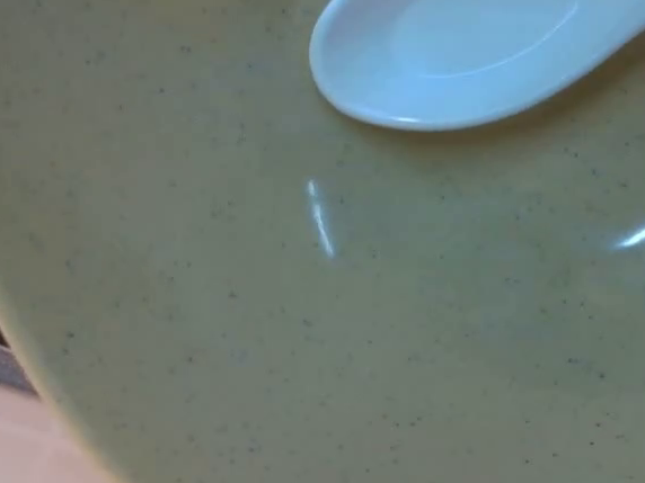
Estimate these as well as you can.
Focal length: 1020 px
(1) Please verify whether the lens is less than 100 mm from the spoon @ 454,33.
Solution: no
(2) Pixel 50,465 closer than pixel 560,173?
Solution: no
(3) Find the depth of pixel 243,11.
Solution: approx. 217 mm
(4) What is the distance between the camera and pixel 265,47?
Solution: approx. 220 mm
(5) Using depth, how far is the spoon @ 454,33 from pixel 570,69?
Solution: approx. 26 mm
(6) Checking: how far is pixel 452,114 from my camera right now?
Solution: approx. 222 mm
(7) Compute the norm of the vector from pixel 265,47 to pixel 452,114.
Solution: approx. 43 mm
